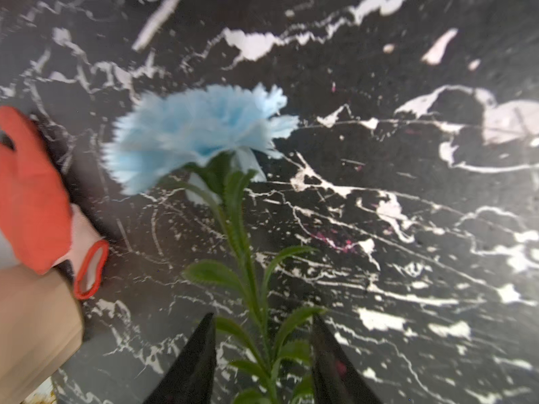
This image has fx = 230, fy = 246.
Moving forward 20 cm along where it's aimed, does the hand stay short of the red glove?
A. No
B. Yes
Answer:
A
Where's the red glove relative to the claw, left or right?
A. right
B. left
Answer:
B
